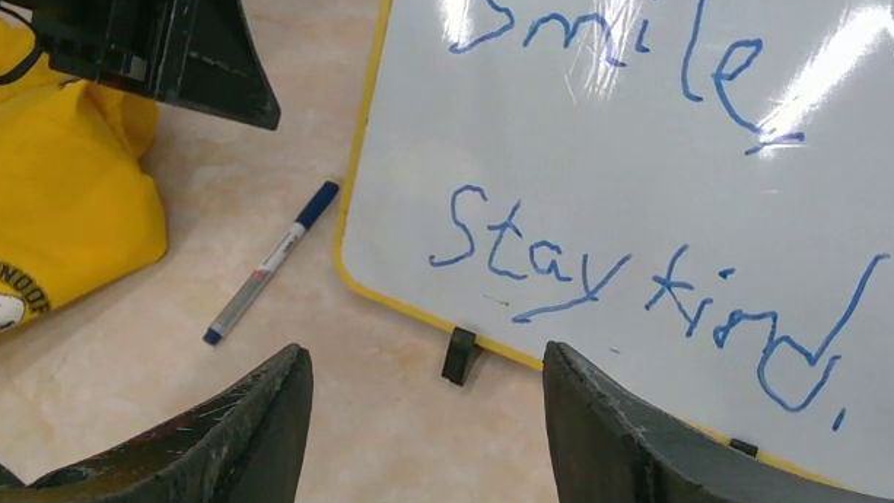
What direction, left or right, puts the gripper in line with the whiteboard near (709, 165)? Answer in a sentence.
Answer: To center on the whiteboard, the arm must translate right.
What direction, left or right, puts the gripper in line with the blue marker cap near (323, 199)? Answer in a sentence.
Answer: To center on the blue marker cap near (323, 199), the arm must translate left.
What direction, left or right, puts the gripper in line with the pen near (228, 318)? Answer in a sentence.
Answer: To center on the pen, the arm must translate left.
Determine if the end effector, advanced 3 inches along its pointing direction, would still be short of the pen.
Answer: yes
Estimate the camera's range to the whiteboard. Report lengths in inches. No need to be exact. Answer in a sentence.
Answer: The image puts the whiteboard at a depth of 12 inches.
